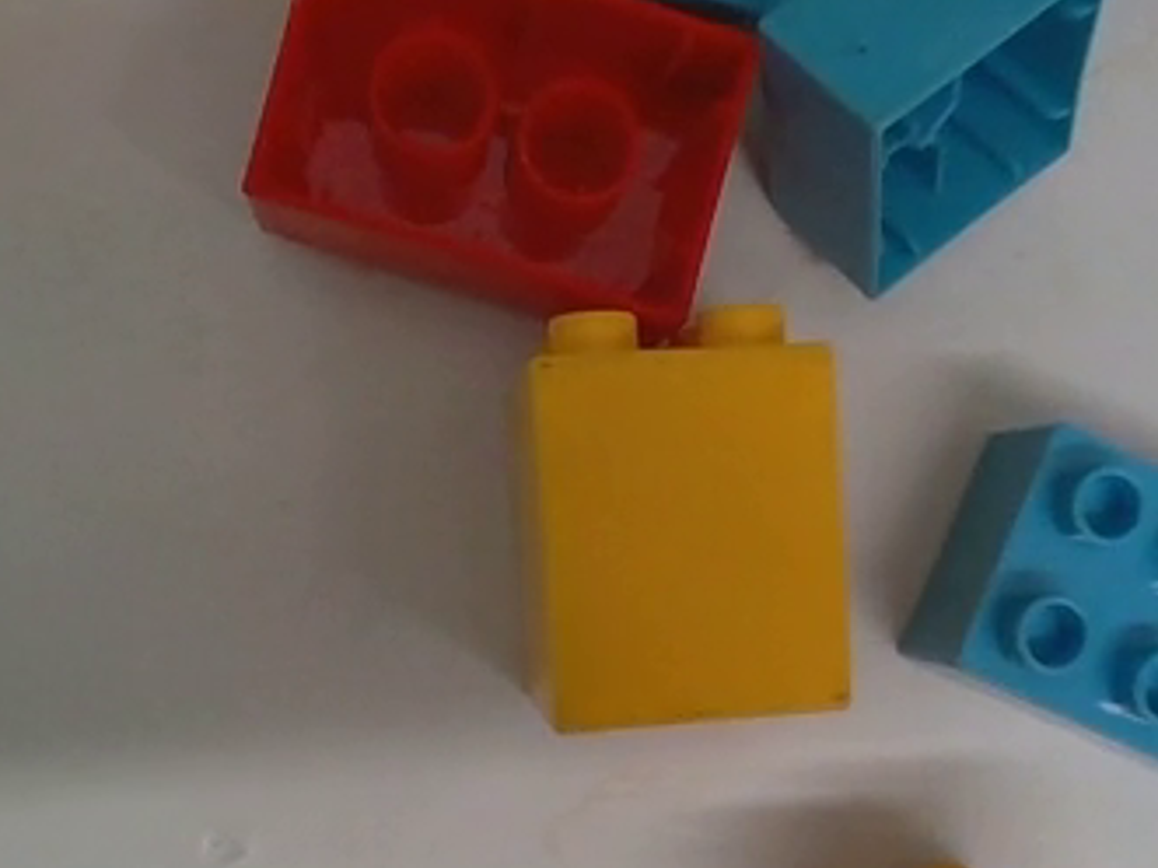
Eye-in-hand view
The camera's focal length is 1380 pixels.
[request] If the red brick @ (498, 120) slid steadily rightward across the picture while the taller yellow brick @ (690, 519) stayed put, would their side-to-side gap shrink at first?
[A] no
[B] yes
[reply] B
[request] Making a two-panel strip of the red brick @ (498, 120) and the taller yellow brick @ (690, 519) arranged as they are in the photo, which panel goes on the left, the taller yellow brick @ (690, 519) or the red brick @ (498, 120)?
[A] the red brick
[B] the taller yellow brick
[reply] A
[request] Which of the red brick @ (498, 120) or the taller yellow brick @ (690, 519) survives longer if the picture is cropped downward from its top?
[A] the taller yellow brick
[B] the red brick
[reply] A
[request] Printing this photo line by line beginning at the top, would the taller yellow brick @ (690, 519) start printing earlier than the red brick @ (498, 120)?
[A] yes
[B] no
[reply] B
